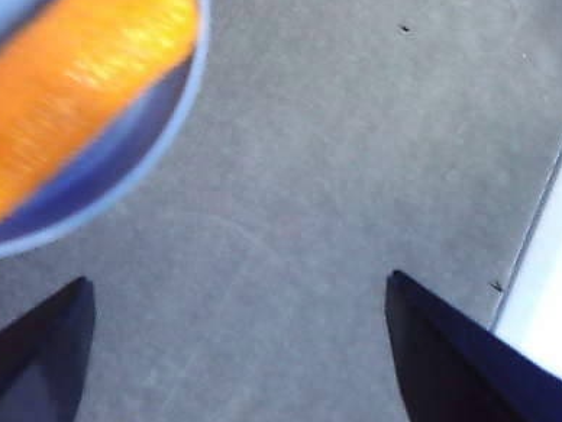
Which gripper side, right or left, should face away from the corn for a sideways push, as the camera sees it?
right
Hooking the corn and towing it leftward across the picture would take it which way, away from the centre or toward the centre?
away from the centre
